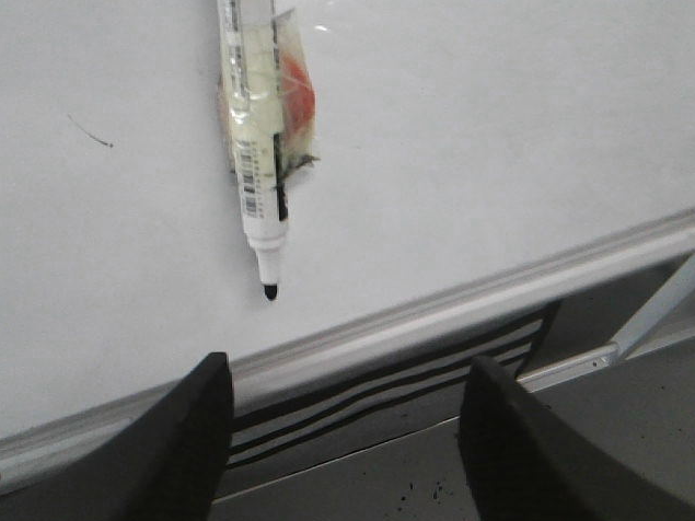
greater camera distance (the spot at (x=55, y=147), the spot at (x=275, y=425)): The spot at (x=275, y=425).
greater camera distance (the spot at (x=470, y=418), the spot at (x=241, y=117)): The spot at (x=241, y=117).
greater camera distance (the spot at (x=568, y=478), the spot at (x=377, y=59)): The spot at (x=377, y=59).
